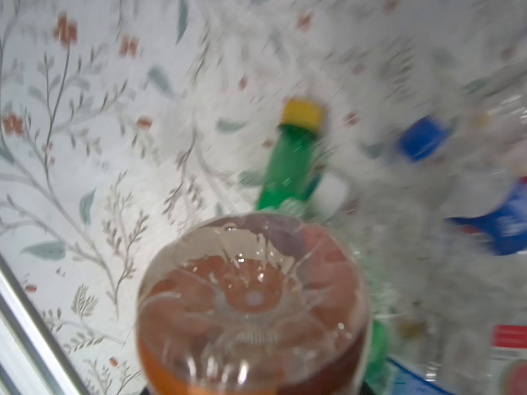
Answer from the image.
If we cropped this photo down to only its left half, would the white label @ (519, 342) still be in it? no
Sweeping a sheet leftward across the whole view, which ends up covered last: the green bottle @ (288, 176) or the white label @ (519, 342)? the green bottle
